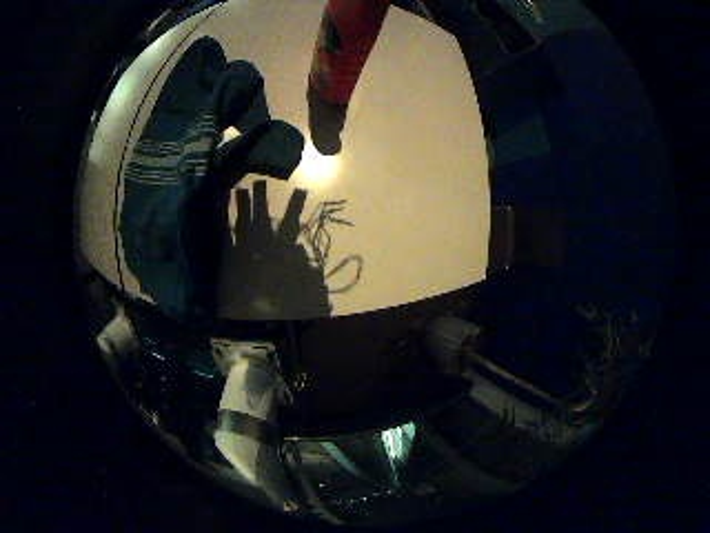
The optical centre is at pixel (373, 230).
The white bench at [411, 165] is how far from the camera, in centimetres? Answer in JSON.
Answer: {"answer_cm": 27.1}
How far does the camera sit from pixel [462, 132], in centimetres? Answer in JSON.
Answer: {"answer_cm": 33.1}
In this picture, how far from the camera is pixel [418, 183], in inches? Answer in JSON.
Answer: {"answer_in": 10.8}
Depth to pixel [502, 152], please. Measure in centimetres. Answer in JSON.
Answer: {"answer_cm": 109.0}
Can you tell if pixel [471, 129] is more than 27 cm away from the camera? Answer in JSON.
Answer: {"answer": true}
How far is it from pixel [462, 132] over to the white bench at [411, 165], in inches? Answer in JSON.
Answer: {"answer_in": 7.4}
